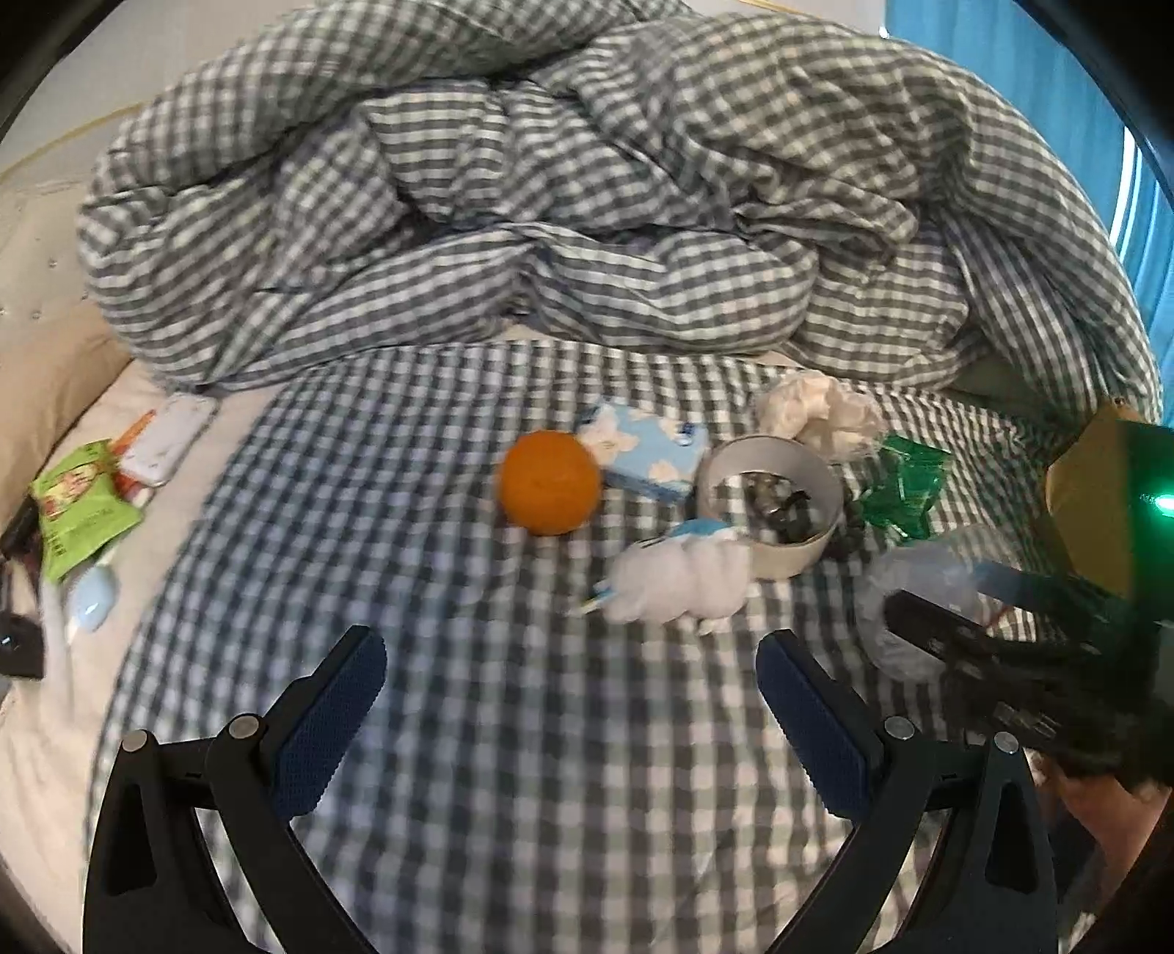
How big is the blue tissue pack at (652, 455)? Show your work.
Physical size ≈ 7.4 cm
Endpoints: (576, 435), (697, 467)
Size in pixels = sqrt((697 - 576)^2 + (467 - 435)^2) = 125 px
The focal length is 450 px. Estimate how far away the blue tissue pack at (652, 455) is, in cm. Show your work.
Depth = focal length * physical size / size in pixels = 450 * 7.4 / 125 = 26.6 cm
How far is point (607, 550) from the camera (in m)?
0.240
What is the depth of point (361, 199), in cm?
28.1
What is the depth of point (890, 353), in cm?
32.2
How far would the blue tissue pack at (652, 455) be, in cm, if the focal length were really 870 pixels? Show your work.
Depth = focal length * physical size / size in pixels = 870 * 7.4 / 125 = 51.5 cm
